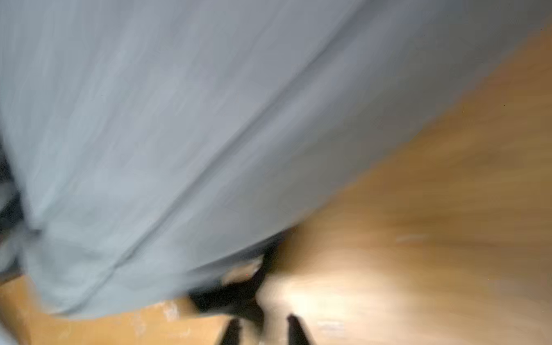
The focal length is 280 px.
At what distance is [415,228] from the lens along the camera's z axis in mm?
121

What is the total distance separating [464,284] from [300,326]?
2.82 inches

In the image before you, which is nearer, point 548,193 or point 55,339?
point 548,193

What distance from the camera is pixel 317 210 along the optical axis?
0.14 metres

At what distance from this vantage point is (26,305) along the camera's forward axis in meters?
0.31

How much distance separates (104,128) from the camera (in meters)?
0.09

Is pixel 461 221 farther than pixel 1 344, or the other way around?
pixel 1 344

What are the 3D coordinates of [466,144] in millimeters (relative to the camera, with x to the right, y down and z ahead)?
(71, -10, 112)

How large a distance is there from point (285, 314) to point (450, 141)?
110 millimetres

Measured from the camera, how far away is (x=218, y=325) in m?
0.17

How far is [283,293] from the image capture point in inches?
5.87

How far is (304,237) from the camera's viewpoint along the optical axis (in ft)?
0.47

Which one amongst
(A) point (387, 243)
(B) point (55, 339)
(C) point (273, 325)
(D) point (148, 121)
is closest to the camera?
(D) point (148, 121)

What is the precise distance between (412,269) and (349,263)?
26mm

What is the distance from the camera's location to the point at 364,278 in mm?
131

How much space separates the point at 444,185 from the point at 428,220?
1.5 cm

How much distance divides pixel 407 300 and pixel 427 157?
58mm

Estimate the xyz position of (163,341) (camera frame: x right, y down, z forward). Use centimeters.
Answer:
(-8.6, 12.0, 20.0)

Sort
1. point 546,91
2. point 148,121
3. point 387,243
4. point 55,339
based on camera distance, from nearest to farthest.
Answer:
point 148,121 < point 546,91 < point 387,243 < point 55,339

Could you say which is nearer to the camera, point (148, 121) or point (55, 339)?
point (148, 121)

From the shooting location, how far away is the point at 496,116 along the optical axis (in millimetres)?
107

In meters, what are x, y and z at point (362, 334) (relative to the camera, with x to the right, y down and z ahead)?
(0.040, 0.071, 0.134)

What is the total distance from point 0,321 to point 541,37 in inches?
21.35
